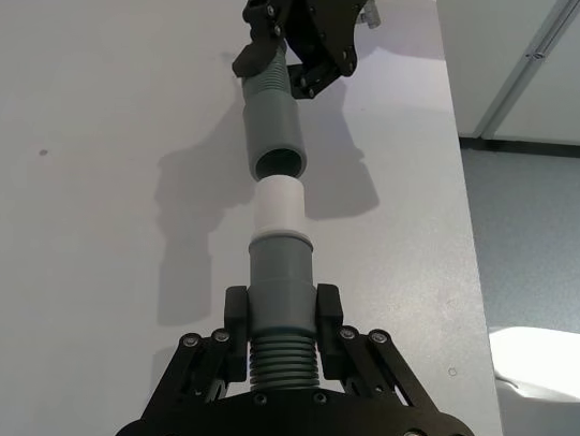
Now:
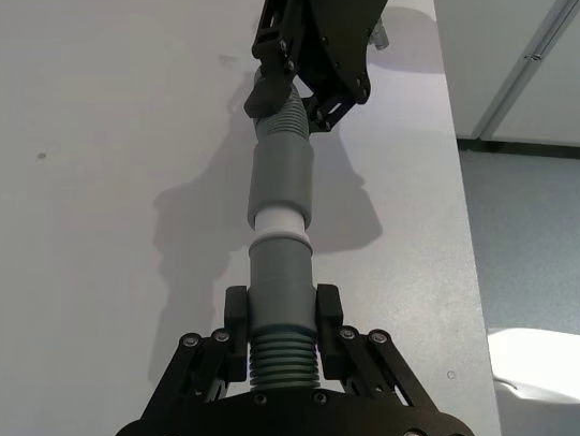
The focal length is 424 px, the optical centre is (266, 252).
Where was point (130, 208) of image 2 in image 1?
[130, 205]
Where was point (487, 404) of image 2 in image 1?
[488, 401]
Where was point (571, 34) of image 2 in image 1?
[573, 33]
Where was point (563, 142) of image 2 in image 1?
[564, 141]
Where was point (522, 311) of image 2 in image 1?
[523, 310]
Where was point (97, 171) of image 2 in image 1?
[97, 167]
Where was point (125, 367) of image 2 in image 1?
[125, 364]
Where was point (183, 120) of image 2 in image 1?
[184, 117]
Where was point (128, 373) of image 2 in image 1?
[128, 369]
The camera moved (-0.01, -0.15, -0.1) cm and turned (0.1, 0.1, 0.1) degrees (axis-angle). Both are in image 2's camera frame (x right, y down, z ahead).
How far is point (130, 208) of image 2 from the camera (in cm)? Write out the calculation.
In image 1: (130, 205)
Lens distortion: small
Corrected for the turn = (130, 205) rotated by (-0.1, -0.1, -0.1) degrees = (129, 206)
Disparity in y = 206 - 208 = -2 px, too small to triangulate
Depth ≈ 28.7 cm
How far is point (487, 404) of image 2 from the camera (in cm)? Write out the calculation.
In image 1: (488, 401)
Lens distortion: small
Corrected for the turn = (488, 401) rotated by (-0.1, -0.1, -0.1) degrees = (487, 401)
Disparity in y = 401 - 404 = -3 px, too small to triangulate
Depth ≈ 23.4 cm
